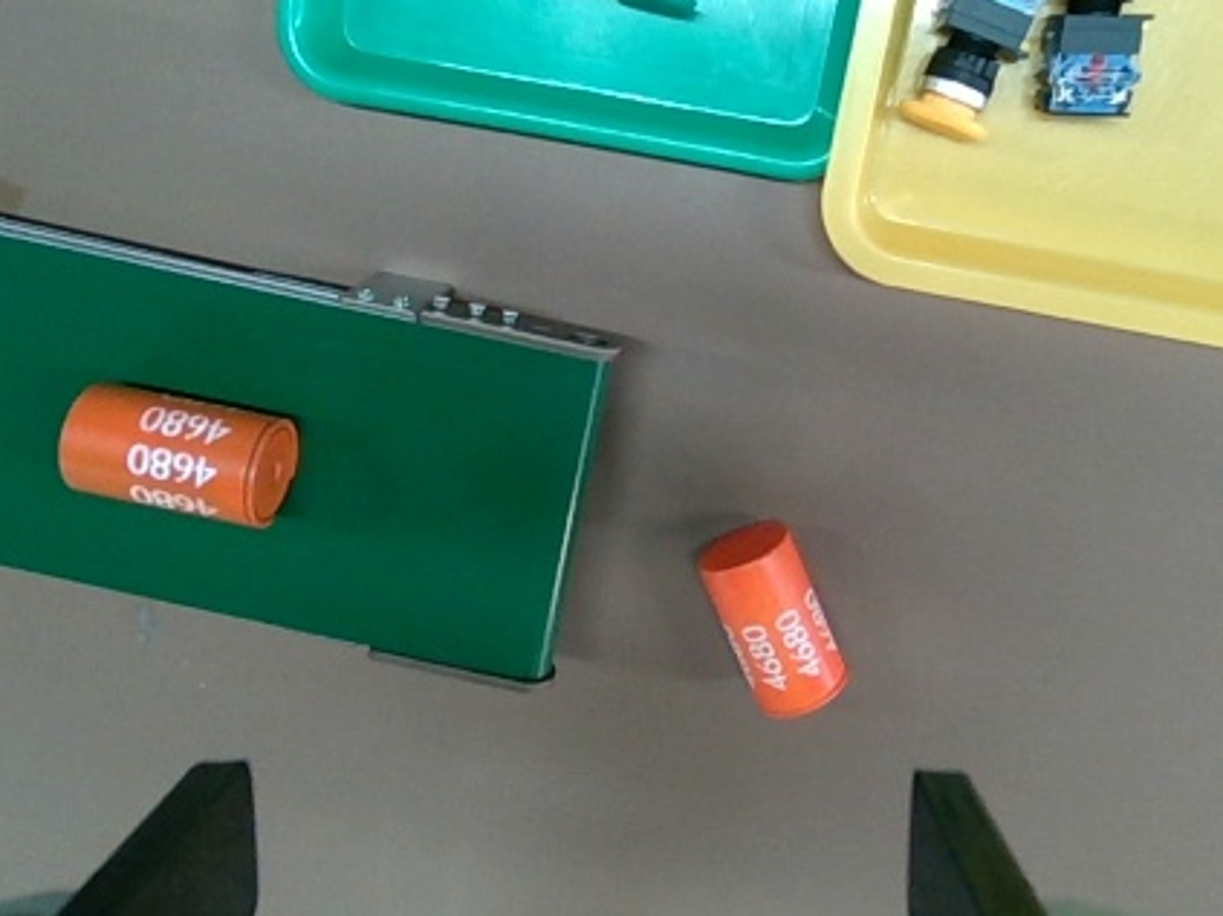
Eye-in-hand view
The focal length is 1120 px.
[request] What width must the gripper clear to close on the orange cylinder located at column 143, row 446?
[reply] The orange cylinder located at column 143, row 446: about 4.4 cm.
[request] Quick one: depth of the green tray located at column 527, row 47?
[reply] The green tray located at column 527, row 47 sits about 49.0 cm away.
[request] Distance of the orange cylinder located at column 143, row 446 from the lens?
[reply] It's 44.4 cm away.
[request] The orange cylinder located at column 143, row 446 length?
[reply] Somewhere around 9.1 cm.
